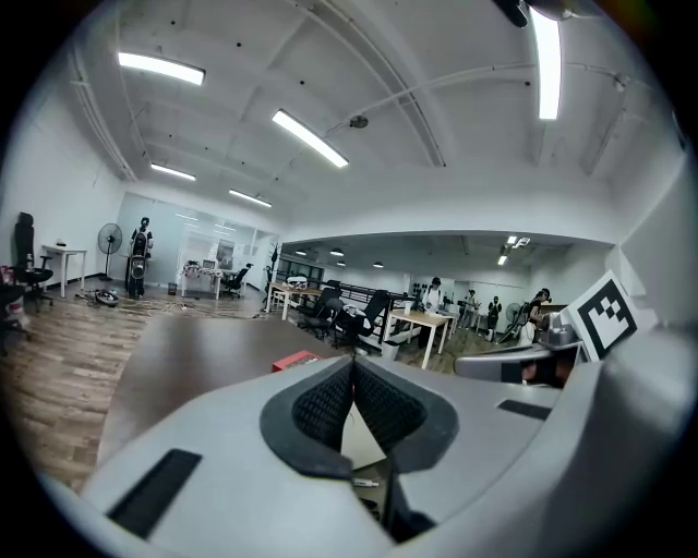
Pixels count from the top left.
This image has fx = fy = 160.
Let me know the depth of point (301, 132).
A) 1.50 m
B) 0.91 m
Answer:
A)
How far is it from point (384, 171) over to point (432, 184)?
A) 1.09 m
B) 0.39 m
C) 0.65 m
D) 1.83 m
Answer:
A)
Please tell me the depth of point (432, 184) as seen from the camera.
A) 4.24 m
B) 2.31 m
Answer:
B)
Find the distance between point (384, 171) and the camera.
A) 2.93 m
B) 4.46 m
C) 1.93 m
Answer:
A)
